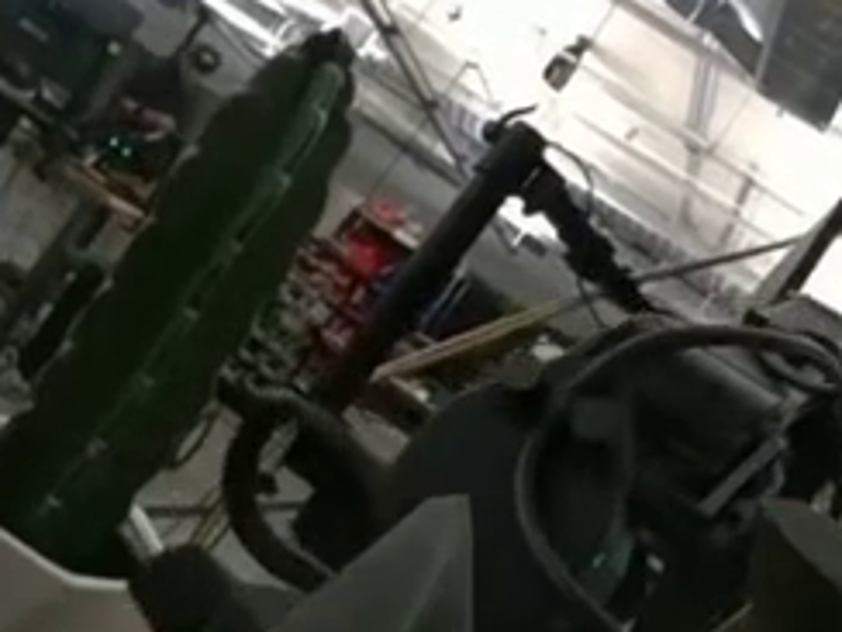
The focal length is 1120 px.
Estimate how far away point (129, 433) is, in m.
0.450
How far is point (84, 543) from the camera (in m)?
0.455
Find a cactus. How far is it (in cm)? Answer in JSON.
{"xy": [129, 381], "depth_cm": 43.8}
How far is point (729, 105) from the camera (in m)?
4.911
